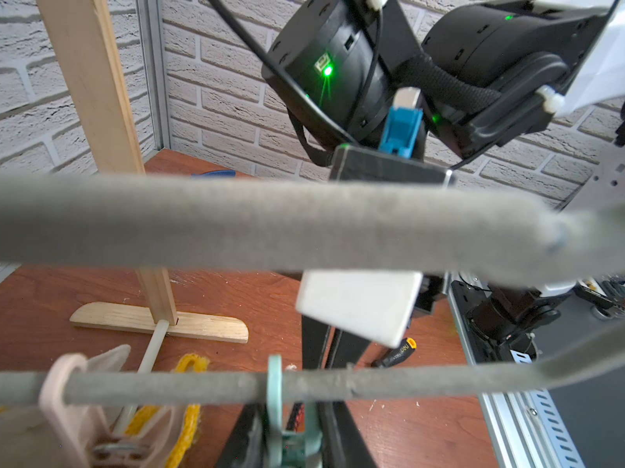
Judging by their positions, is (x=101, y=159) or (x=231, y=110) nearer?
(x=101, y=159)

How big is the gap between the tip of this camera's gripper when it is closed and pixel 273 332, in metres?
0.308

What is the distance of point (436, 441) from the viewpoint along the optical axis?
35.2 cm

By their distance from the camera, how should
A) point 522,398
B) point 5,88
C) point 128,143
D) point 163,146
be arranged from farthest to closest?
point 163,146, point 522,398, point 5,88, point 128,143

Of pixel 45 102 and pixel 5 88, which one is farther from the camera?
pixel 45 102

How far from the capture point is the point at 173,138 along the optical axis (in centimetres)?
67.3

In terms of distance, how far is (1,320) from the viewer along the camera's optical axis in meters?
0.296

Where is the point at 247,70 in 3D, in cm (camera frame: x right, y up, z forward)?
(-14.3, 33.1, 57.1)

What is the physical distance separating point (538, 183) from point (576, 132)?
113 millimetres

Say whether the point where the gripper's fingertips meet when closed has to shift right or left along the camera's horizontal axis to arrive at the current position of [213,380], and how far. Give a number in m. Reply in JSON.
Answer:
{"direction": "left", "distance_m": 0.026}

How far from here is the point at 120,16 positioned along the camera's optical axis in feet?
1.530

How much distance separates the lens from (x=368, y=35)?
0.501ft

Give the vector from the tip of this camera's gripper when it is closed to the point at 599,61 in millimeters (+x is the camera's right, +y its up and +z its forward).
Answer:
(199, 163, 101)

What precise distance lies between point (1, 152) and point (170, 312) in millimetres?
302

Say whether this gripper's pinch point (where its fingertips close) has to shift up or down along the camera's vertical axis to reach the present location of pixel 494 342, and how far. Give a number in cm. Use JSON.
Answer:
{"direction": "down", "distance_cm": 13.1}

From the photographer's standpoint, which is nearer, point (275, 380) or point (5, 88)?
point (275, 380)

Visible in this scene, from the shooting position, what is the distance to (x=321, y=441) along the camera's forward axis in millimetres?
74

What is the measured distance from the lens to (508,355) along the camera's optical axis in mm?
484

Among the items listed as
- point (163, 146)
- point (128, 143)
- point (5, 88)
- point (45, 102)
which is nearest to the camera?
point (128, 143)

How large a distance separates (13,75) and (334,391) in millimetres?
523

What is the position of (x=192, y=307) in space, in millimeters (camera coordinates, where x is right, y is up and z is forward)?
(-178, -103, 375)

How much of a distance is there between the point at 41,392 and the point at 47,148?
18.90 inches

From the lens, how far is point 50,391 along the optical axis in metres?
0.073

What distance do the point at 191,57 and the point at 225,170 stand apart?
23.3 centimetres

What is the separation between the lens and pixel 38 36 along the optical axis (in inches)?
13.45

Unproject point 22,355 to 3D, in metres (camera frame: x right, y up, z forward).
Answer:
(-0.337, -0.132, 0.280)

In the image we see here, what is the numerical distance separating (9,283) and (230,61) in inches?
20.75
